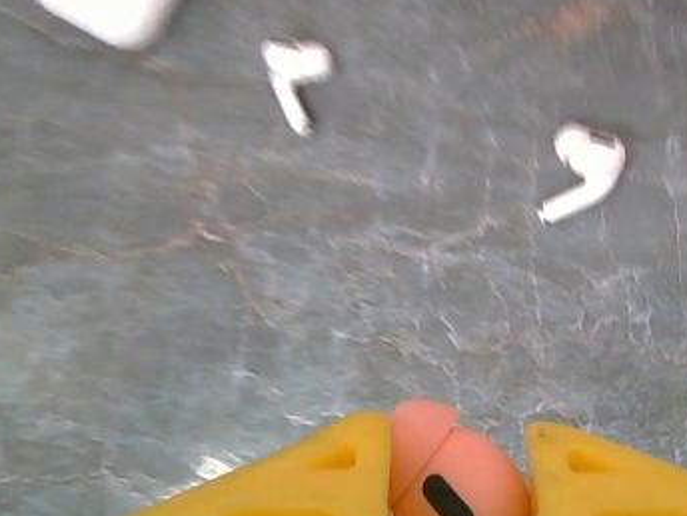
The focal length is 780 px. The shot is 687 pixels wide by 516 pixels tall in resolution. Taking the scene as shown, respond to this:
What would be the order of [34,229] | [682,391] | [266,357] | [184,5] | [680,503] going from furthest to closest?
1. [34,229]
2. [184,5]
3. [266,357]
4. [682,391]
5. [680,503]

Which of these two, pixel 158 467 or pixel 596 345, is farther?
pixel 158 467

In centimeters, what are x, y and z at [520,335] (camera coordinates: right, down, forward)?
(5.6, 2.4, 24.4)

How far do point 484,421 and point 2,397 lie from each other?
7.27 inches

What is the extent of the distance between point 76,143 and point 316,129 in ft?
0.329

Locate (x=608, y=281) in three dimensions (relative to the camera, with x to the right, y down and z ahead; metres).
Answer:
(0.081, 0.007, 0.233)

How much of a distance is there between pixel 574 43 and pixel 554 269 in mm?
74

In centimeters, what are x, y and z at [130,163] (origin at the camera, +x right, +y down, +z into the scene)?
(-7.8, -3.6, 30.5)

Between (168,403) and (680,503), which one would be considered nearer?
(680,503)

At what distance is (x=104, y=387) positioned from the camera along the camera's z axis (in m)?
0.303

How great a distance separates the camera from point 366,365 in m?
0.264

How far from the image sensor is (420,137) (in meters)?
0.260

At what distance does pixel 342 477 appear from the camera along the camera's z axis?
0.079 m

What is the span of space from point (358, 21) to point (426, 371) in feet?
0.401

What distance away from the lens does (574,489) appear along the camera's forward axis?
7.4cm

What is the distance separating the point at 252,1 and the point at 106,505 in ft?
0.611

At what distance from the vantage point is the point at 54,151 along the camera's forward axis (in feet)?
1.046

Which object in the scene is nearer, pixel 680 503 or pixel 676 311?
pixel 680 503

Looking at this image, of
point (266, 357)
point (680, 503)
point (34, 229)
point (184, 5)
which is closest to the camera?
point (680, 503)

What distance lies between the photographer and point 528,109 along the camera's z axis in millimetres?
245

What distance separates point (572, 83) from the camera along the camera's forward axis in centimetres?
24.0

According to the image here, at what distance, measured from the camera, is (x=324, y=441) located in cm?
8.7
